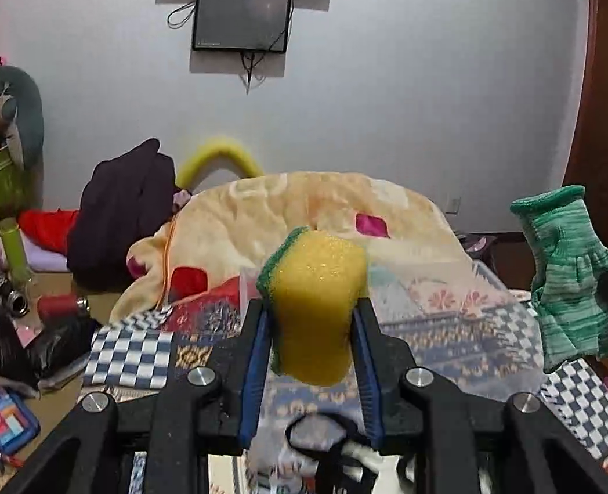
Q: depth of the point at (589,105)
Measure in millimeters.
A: about 1583 mm
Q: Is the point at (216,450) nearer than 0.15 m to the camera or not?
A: yep
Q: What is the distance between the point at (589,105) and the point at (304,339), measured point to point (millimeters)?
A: about 2495 mm
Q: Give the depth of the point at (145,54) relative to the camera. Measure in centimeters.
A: about 125.9 cm
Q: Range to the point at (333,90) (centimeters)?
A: about 149.2 cm
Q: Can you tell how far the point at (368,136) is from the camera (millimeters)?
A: about 1626 mm
